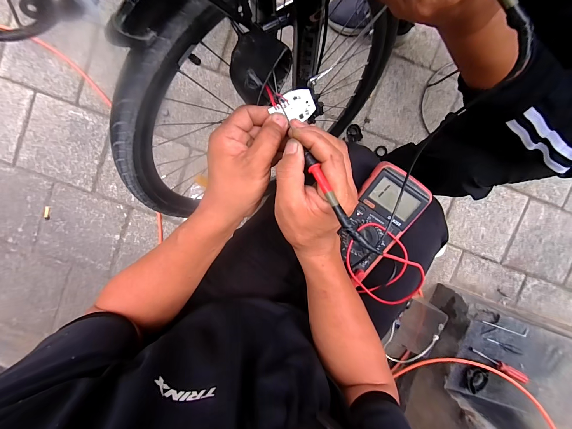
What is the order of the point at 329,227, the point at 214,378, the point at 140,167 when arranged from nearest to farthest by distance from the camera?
the point at 214,378, the point at 329,227, the point at 140,167

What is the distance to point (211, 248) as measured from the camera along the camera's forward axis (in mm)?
339

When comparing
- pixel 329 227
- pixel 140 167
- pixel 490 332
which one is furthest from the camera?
pixel 490 332

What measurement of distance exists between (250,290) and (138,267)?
0.16 meters

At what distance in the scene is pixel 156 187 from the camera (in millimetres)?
496

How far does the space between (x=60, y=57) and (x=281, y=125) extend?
0.94 m

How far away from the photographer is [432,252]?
427 mm

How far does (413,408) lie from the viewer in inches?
32.61

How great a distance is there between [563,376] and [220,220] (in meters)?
1.07

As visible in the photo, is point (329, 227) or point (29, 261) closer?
point (329, 227)

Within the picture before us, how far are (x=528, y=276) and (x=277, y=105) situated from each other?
1087mm

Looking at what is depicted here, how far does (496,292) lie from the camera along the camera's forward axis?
0.91m

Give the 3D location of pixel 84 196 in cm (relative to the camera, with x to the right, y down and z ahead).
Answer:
(-64.3, -5.9, 85.5)

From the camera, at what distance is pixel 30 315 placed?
0.87m

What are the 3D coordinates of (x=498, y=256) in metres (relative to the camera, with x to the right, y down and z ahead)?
(0.715, 0.140, 0.900)

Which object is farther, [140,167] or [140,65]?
[140,167]

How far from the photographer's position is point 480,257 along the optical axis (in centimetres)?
90.1

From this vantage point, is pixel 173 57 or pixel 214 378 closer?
pixel 214 378

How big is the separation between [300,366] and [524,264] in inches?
39.11

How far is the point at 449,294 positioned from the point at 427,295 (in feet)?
0.24

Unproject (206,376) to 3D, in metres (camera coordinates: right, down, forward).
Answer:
(-0.070, 0.142, 0.236)

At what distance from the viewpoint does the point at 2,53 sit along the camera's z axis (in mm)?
814

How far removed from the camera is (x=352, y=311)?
34.7 centimetres
